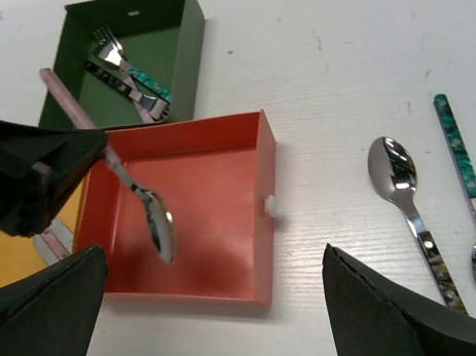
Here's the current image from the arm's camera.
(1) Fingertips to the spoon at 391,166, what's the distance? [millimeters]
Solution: 284 millimetres
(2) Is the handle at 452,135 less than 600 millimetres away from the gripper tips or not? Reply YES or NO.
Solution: YES
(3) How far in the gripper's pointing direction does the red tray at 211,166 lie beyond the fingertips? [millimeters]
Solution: 250 millimetres
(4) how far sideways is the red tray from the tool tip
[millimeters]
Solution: left: 18 millimetres
